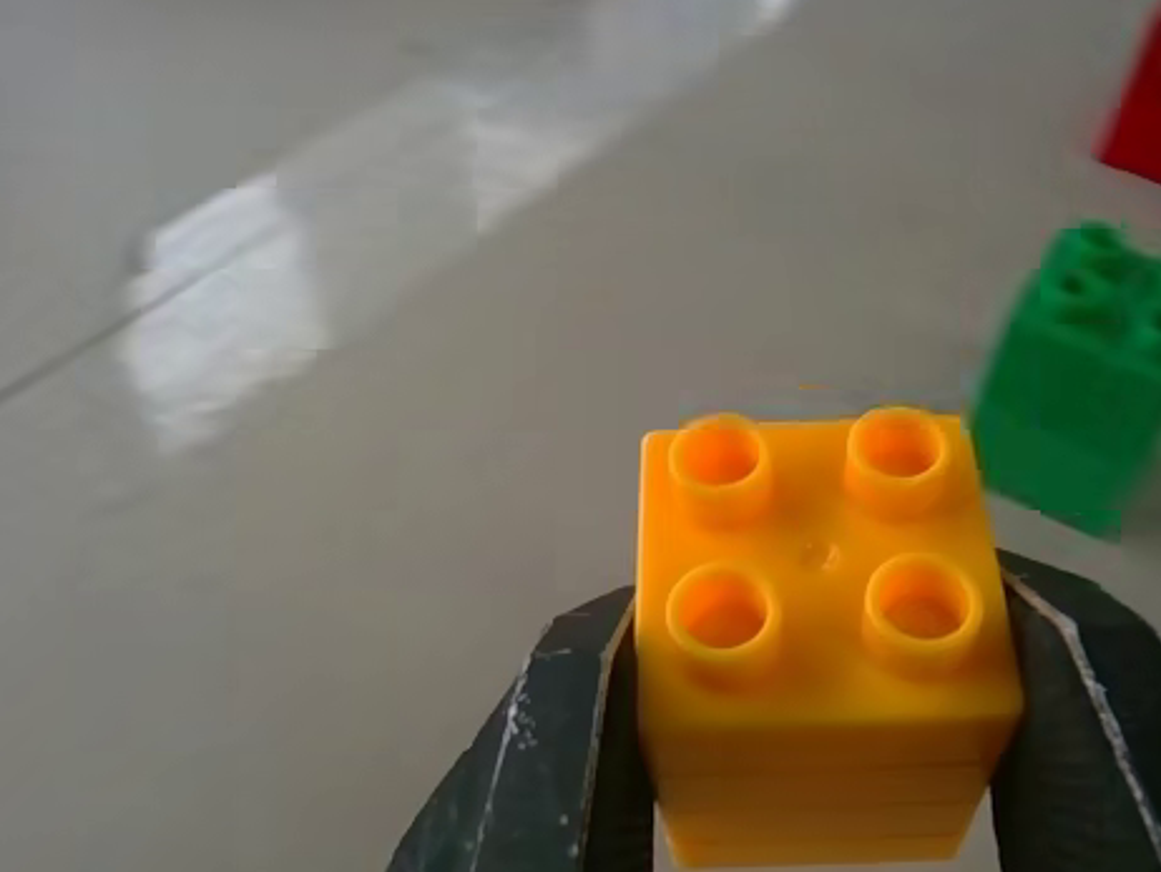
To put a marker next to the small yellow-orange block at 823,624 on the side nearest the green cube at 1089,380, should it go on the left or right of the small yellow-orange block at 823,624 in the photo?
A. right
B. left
A.
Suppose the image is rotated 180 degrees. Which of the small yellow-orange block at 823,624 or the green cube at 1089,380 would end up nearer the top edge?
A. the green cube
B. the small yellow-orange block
B.
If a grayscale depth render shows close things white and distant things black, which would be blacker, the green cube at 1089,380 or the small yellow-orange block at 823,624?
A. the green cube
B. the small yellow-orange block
A.
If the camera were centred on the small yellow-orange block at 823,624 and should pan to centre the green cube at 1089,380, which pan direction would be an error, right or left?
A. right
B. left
B.
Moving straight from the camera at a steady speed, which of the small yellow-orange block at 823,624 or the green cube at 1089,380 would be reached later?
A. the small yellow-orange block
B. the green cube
B.
